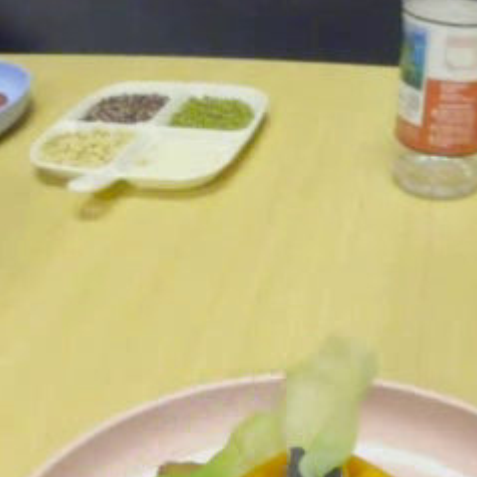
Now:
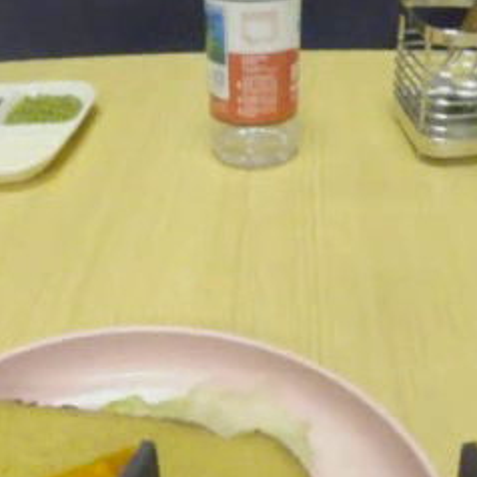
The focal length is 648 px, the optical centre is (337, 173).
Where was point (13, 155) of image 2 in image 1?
[179, 160]
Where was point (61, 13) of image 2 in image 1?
[229, 12]
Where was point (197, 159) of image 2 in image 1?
[377, 183]
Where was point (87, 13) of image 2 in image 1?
[257, 14]
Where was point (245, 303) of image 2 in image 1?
[430, 347]
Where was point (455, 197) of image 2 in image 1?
out of view
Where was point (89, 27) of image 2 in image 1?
[258, 29]
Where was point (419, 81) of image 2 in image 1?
out of view
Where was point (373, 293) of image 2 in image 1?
out of view
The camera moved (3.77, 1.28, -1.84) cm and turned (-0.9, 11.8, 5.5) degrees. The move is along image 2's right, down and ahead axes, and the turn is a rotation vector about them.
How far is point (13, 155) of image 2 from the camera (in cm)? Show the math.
Same point in image 1: (179, 160)
Lens distortion: too large to triangulate
Depth by eye ~ 42.3 cm
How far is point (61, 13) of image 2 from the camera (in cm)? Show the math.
Same point in image 1: (229, 12)
Lens distortion: too large to triangulate
Depth by eye ~ 71.7 cm
